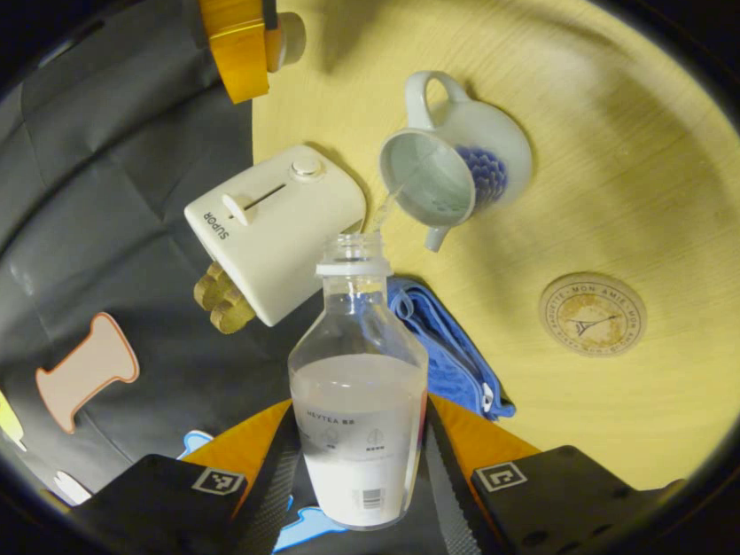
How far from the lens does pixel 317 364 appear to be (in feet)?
0.323

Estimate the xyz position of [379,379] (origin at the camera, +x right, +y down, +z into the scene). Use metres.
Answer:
(0.004, 0.041, 0.093)

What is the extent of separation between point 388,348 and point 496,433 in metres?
0.060

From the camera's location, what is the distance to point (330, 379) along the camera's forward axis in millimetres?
93

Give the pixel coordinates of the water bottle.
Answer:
(358, 401)

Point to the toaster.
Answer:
[271,223]

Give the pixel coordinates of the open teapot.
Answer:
(459,170)

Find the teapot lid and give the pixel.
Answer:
(274, 51)

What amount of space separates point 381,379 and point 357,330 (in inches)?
0.91

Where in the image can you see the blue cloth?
(445, 347)

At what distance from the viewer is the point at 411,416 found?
3.79 inches

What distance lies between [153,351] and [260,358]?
0.582 ft

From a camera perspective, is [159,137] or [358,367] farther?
[159,137]

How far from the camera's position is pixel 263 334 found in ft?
1.359

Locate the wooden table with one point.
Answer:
(627, 177)

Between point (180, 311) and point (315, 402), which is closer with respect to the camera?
point (315, 402)

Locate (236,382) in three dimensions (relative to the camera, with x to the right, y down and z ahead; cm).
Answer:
(-20.8, 18.7, 37.9)

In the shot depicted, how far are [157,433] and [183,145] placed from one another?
603mm

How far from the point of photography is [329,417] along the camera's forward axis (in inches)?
3.53

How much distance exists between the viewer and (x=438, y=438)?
0.293 ft

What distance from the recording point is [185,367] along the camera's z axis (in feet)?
1.172

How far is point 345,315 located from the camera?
0.108m
